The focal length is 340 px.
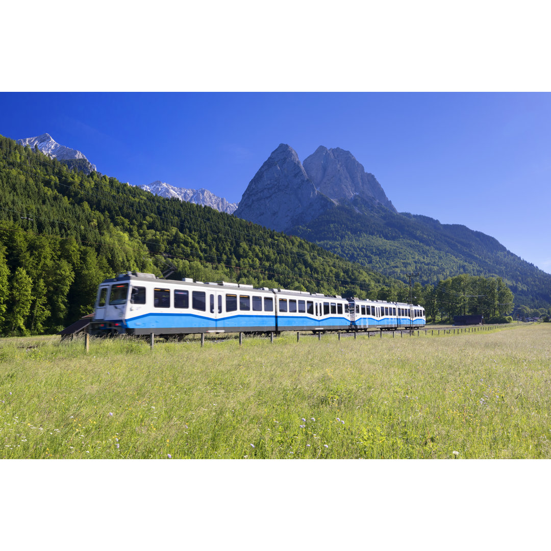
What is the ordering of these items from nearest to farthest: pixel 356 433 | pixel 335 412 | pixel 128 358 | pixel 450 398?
pixel 356 433, pixel 335 412, pixel 450 398, pixel 128 358

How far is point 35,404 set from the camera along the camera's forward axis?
5816 millimetres

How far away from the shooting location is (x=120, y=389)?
22.8ft

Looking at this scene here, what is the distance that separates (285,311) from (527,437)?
70.5 ft

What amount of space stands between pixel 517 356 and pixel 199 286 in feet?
51.0

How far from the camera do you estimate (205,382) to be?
26.3ft

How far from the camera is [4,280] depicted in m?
43.5

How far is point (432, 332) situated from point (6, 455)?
45.6m

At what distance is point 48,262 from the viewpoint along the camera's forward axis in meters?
50.5

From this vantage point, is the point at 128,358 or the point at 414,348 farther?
the point at 414,348

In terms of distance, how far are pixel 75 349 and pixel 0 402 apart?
6.92 meters

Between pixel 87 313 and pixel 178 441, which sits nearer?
pixel 178 441

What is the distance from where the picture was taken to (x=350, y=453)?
13.8ft

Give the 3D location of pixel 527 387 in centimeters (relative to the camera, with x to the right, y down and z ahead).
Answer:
(572, 254, 768)

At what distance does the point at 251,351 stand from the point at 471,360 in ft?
27.9

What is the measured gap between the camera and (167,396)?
663 cm

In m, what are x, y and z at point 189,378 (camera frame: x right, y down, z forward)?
(-2.13, 2.54, 8.35)

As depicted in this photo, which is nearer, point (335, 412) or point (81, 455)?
point (81, 455)

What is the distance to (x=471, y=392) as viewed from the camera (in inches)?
286

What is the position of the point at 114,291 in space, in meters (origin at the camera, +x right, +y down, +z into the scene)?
(-8.00, 0.80, 16.81)

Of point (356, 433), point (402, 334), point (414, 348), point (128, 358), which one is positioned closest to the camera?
point (356, 433)

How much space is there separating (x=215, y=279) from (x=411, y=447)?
250 feet

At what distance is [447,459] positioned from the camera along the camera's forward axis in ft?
12.8
